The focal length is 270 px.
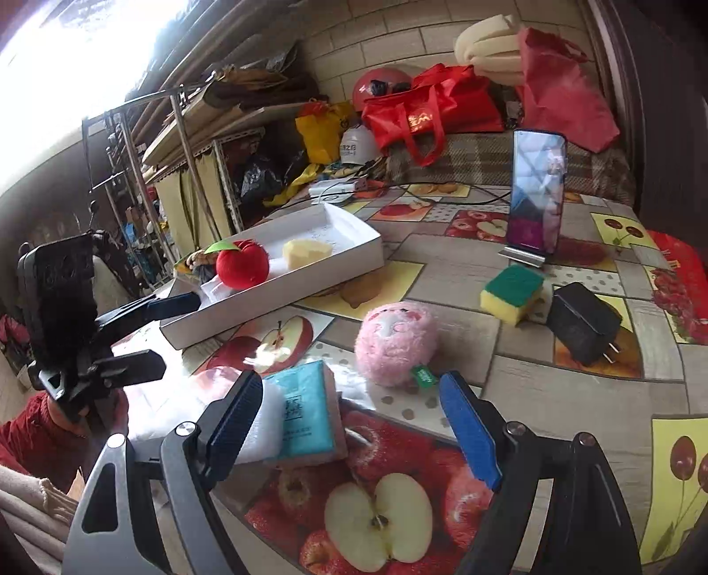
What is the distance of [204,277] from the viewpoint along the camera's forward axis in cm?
36.7

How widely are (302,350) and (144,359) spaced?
0.160 metres

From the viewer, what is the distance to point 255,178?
1.054 meters

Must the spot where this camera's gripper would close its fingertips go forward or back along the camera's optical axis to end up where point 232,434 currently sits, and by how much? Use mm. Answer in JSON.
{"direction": "back", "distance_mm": 48}

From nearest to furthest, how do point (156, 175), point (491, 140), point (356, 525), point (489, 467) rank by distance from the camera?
point (489, 467) → point (356, 525) → point (491, 140) → point (156, 175)

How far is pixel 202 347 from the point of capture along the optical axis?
0.293 meters

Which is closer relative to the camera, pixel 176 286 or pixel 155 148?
pixel 176 286

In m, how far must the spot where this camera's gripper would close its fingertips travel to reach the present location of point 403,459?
0.075

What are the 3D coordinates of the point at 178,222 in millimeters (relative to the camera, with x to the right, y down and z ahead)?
(-1169, -524, 1532)

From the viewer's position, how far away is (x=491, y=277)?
0.922ft

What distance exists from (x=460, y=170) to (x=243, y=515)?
81.7 cm

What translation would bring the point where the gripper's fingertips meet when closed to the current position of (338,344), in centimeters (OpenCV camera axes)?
(-1.3, 0.5, 12.3)

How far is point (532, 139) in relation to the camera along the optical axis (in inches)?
9.38

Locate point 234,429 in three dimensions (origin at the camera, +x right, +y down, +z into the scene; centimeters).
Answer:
(-4.1, 4.6, 8.3)

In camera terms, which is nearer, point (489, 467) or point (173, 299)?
point (489, 467)

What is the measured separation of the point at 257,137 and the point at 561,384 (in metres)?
1.448

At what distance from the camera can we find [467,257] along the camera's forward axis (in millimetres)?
324

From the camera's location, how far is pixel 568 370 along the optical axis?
162 mm

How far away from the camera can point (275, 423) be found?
0.147 meters

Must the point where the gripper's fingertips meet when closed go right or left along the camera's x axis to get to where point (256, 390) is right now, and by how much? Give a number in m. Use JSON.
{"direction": "left", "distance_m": 0.042}

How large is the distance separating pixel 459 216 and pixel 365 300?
261 mm

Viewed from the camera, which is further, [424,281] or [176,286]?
[176,286]

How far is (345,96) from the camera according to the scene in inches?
38.65

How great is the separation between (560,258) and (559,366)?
0.187 meters

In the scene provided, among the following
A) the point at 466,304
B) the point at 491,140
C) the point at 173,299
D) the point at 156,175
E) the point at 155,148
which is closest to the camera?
the point at 173,299

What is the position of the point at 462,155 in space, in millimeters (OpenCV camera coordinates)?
(302, -391, 622)

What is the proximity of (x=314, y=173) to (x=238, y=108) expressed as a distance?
1.326ft
